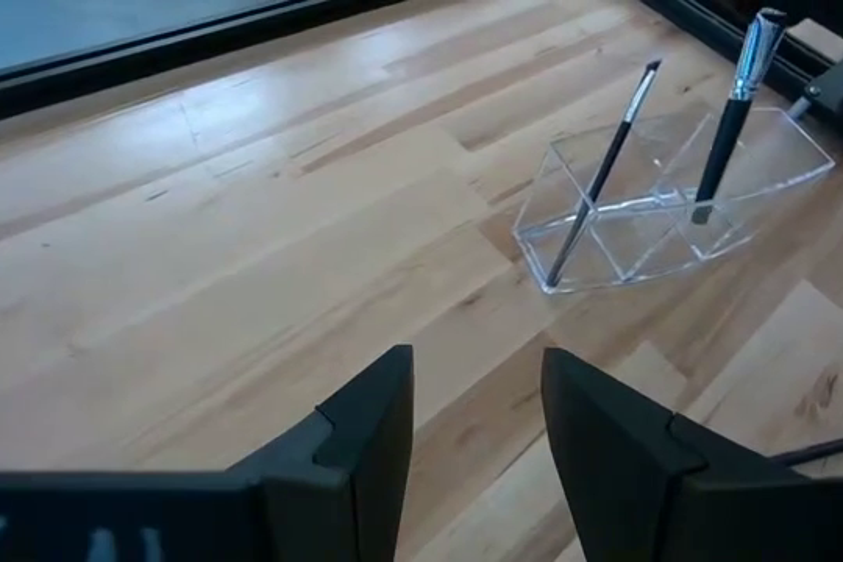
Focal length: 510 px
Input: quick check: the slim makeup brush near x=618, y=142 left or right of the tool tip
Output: right
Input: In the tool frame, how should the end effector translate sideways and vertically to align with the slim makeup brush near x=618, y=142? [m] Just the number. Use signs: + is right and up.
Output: 0.094, 0.033
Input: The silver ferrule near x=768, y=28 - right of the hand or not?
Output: yes
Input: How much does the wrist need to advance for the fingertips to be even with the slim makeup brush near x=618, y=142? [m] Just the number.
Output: 0.212
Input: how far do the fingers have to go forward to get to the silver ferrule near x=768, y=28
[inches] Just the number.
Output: 7.0
